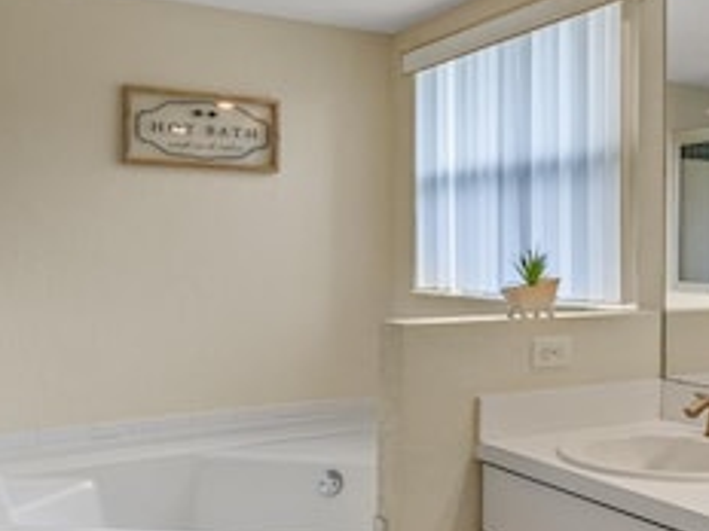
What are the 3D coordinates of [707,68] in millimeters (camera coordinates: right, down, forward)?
(860, -484, 2116)

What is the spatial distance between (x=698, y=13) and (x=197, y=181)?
1.91 metres

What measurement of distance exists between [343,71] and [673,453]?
7.02 ft

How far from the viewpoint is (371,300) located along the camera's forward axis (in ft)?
12.2

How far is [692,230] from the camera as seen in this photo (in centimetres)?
218

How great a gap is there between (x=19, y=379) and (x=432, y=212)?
146cm

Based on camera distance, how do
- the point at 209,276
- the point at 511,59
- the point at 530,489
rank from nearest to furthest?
1. the point at 530,489
2. the point at 511,59
3. the point at 209,276

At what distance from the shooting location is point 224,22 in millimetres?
3429

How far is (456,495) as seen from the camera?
2067 millimetres

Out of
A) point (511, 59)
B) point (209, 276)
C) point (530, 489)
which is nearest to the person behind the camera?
point (530, 489)

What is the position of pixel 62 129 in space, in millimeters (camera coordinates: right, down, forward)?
(-902, -440, 3250)

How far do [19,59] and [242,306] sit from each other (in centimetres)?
107

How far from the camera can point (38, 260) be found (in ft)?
10.6

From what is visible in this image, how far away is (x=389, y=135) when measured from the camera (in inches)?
146

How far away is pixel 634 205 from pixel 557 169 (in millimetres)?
403

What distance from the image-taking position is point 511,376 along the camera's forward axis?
2105mm

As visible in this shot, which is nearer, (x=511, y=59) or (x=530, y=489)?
(x=530, y=489)

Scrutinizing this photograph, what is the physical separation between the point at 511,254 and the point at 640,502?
4.95 ft

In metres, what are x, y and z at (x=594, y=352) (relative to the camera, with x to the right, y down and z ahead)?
(0.59, 0.21, 2.17)

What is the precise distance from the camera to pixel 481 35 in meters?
3.00

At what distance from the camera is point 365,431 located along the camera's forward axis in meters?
3.51

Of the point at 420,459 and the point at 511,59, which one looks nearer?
the point at 420,459

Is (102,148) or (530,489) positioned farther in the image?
(102,148)
